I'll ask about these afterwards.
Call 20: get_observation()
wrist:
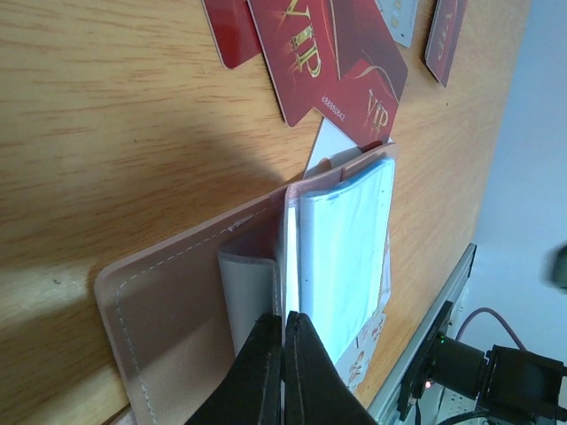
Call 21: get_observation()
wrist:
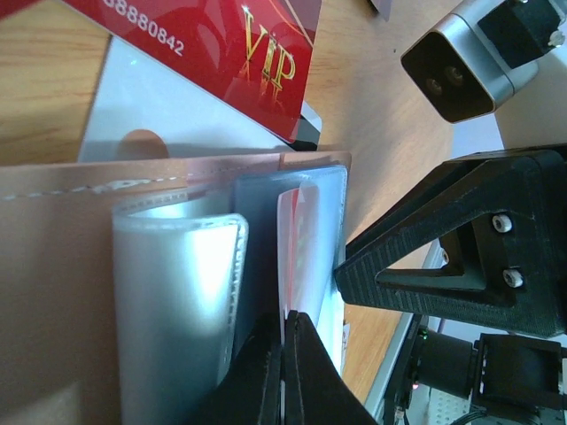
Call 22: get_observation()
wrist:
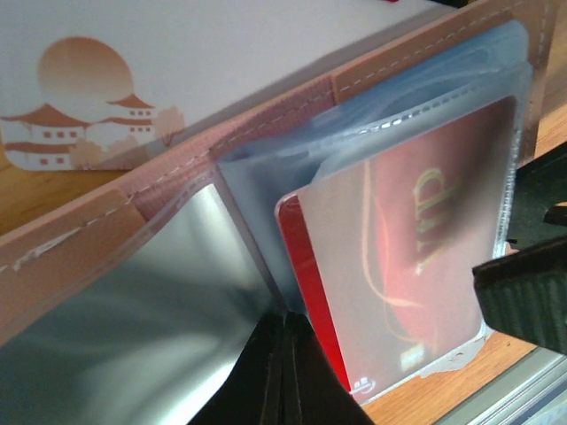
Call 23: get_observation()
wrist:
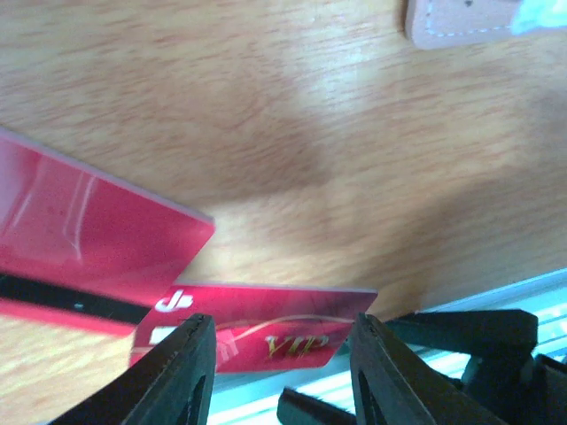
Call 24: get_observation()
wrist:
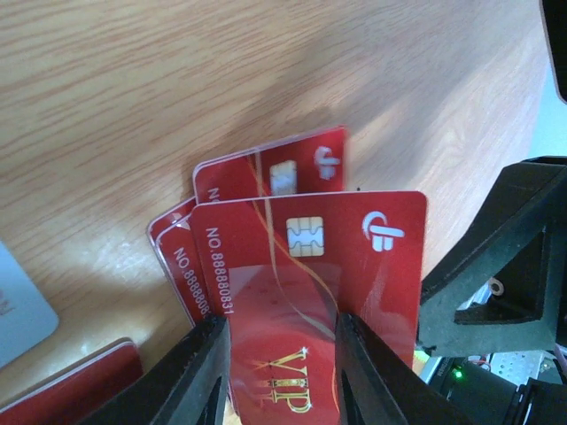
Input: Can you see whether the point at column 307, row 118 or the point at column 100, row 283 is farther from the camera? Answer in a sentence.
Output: Of the two, the point at column 307, row 118 and the point at column 100, row 283, the farther is the point at column 307, row 118.
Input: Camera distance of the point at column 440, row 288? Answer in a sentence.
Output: Along the camera's viewing axis, the point at column 440, row 288 is 0.093 meters out.
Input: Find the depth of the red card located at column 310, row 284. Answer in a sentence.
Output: The distance from the camera to the red card located at column 310, row 284 is 0.088 meters.
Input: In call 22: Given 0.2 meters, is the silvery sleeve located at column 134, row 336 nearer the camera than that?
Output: yes
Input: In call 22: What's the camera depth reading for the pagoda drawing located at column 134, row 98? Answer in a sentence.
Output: The distance from the camera to the pagoda drawing located at column 134, row 98 is 0.056 meters.
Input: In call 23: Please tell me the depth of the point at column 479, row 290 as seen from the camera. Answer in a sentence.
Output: The estimated depth of the point at column 479, row 290 from the camera is 0.156 meters.
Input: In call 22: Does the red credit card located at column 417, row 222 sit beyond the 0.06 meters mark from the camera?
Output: yes
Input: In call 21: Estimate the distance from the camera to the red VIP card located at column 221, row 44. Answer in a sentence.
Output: The red VIP card located at column 221, row 44 appears at a camera distance of 0.082 meters.
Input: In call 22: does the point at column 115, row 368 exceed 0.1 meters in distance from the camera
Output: no
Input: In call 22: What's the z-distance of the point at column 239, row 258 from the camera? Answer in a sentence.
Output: The distance from the camera to the point at column 239, row 258 is 0.074 meters.
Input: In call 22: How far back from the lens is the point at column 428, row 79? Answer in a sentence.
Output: In camera coordinates, the point at column 428, row 79 has a depth of 0.068 meters.
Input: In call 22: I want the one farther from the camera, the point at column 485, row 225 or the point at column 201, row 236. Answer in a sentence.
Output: Depth comparison of the point at column 485, row 225 and the point at column 201, row 236: the farther is the point at column 485, row 225.
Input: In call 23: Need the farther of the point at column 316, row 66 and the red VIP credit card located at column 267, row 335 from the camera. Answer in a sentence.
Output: Depth comparison of the point at column 316, row 66 and the red VIP credit card located at column 267, row 335: the farther is the red VIP credit card located at column 267, row 335.
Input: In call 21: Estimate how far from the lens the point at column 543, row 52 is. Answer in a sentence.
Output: Looking through the camera, the point at column 543, row 52 is about 0.119 meters away.
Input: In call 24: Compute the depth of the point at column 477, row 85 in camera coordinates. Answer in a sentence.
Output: From where the picture was taken, the point at column 477, row 85 is about 0.220 meters away.
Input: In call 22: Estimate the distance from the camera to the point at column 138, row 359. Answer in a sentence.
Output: The range from the camera to the point at column 138, row 359 is 0.077 meters.
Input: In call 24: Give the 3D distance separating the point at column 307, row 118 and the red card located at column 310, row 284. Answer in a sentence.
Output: The distance separating the point at column 307, row 118 and the red card located at column 310, row 284 is roughly 0.050 meters.
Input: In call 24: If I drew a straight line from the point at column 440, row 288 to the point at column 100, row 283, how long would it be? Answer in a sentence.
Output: The point at column 440, row 288 and the point at column 100, row 283 sit about 0.084 meters from each other.
